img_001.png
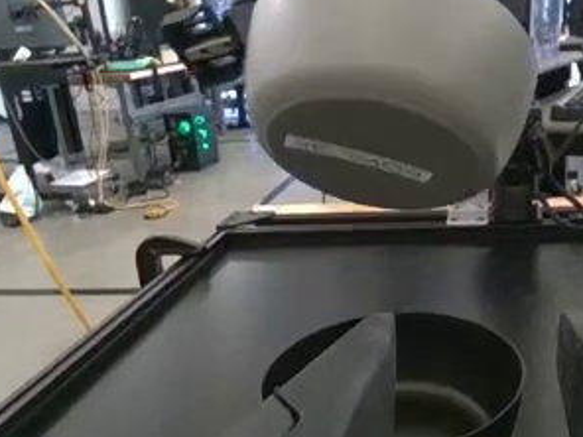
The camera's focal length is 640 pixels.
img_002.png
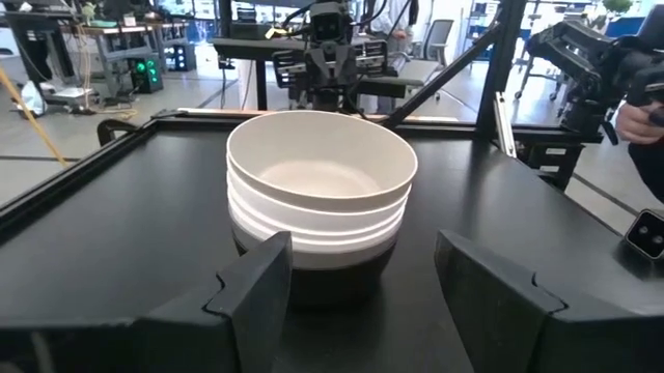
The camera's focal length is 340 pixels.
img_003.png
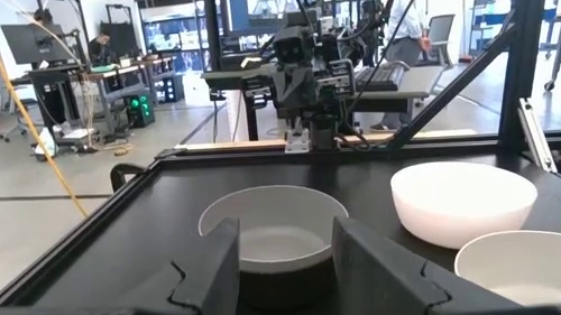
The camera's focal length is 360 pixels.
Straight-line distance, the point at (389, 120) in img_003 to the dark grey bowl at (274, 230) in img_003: 79.7 cm.
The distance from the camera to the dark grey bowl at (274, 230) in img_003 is 46.0 cm.
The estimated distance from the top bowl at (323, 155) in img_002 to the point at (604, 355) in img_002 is 32.2 cm.
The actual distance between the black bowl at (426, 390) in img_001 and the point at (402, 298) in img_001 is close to 17.7 cm.
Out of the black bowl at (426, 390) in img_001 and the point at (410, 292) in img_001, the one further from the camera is the point at (410, 292) in img_001.
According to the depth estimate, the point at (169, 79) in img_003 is 566.3 cm from the camera.
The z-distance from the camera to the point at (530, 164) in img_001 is 72.4 cm.
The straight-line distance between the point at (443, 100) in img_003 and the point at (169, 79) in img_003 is 545.8 cm.
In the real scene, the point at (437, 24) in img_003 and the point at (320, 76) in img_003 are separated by 437.8 cm, point to point.
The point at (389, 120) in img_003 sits 115.0 cm from the camera.
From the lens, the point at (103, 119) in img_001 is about 517.5 cm away.
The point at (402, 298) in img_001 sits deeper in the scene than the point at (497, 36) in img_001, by 33.6 cm.
